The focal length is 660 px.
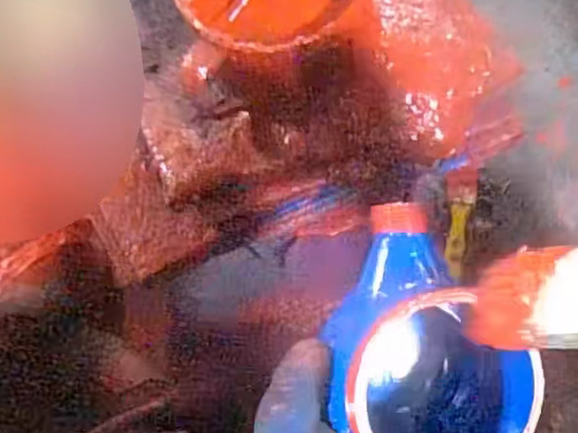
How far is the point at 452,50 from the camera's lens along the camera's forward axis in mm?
554

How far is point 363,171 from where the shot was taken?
57.2 cm

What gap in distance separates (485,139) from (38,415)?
2.009 ft

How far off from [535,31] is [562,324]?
0.821m

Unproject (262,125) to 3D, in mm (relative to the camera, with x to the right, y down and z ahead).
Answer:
(-17, -69, 546)

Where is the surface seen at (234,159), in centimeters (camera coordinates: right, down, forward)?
(-3.9, -4.4, 55.7)

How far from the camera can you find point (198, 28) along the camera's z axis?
1.623 ft

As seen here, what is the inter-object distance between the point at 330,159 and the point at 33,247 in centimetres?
32.6

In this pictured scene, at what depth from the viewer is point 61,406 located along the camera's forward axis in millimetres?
836

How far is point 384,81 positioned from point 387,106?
0.020m

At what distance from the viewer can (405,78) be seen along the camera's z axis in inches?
20.82

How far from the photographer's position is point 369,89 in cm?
52.2

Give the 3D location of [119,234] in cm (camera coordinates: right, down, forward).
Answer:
(-13.5, 1.8, 58.3)

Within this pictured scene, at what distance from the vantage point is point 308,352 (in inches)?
10.34

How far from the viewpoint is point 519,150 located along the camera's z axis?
2.808 ft

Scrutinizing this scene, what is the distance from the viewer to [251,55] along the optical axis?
1.639 ft
